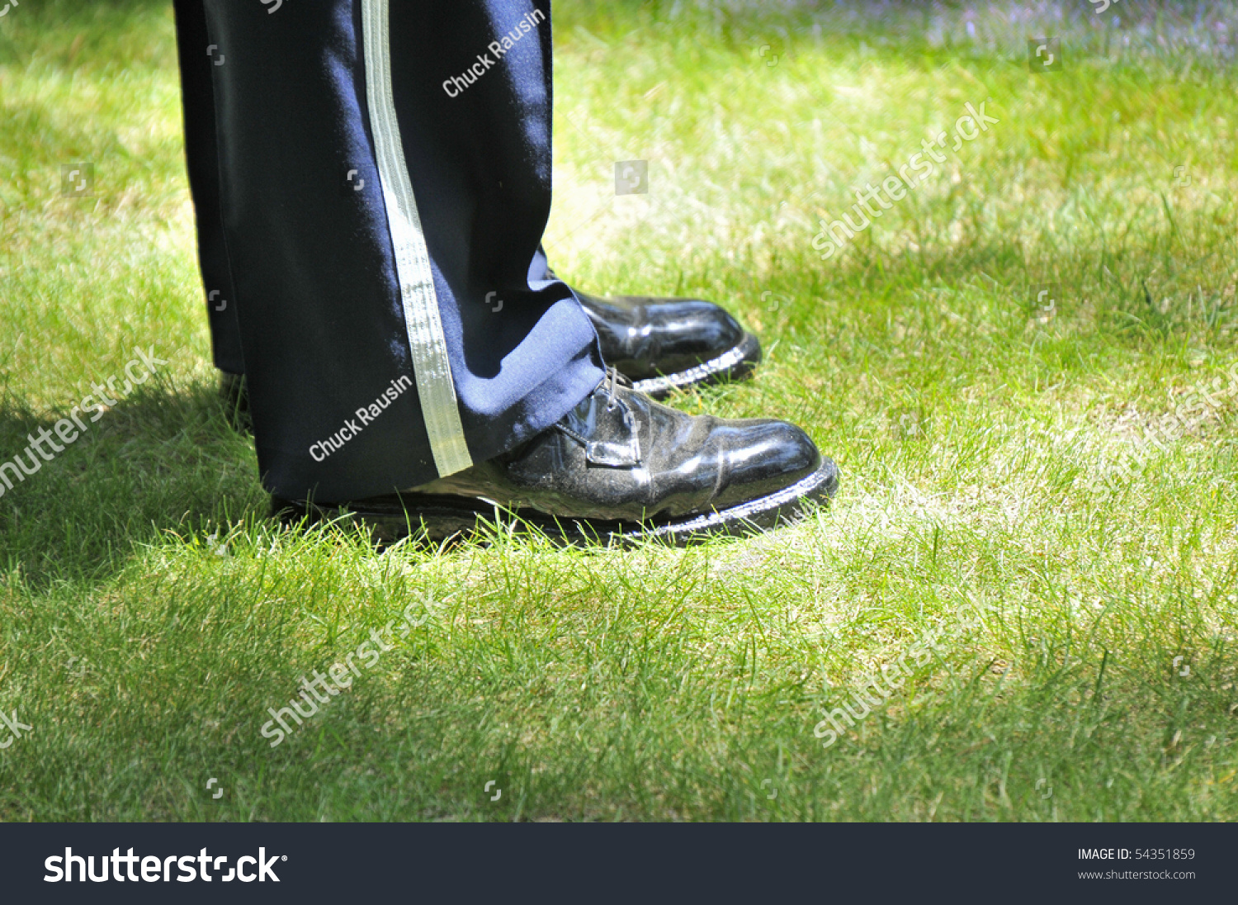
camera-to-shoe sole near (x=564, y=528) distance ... 945 millimeters
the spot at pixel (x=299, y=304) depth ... 855 millimeters
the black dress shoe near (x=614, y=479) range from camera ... 927 millimeters
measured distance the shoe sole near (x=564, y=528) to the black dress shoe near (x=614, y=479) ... 43 millimeters
